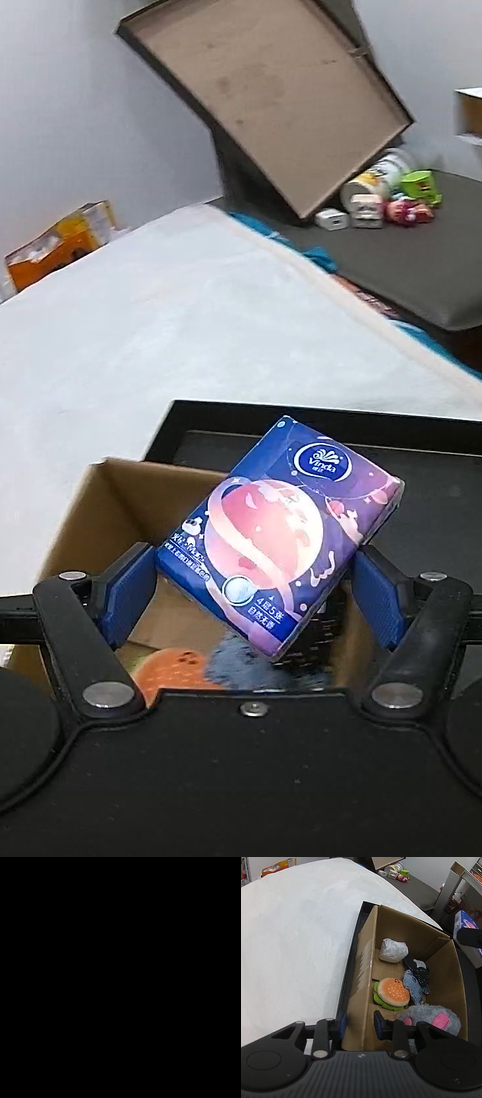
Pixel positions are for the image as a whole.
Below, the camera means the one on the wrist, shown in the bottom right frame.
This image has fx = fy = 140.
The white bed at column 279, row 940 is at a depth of 22.7 cm.
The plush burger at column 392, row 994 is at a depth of 19.2 cm.
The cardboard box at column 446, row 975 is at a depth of 20.1 cm.
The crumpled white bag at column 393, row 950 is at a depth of 21.8 cm.
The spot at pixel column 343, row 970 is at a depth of 22.9 cm.
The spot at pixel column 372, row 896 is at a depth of 34.8 cm.
